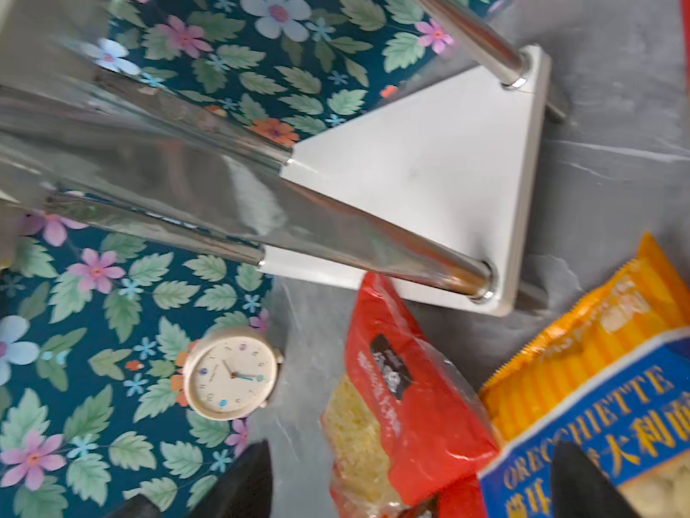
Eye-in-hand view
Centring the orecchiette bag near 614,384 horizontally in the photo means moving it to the left.
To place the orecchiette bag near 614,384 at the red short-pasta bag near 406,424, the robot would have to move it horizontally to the left in the image.
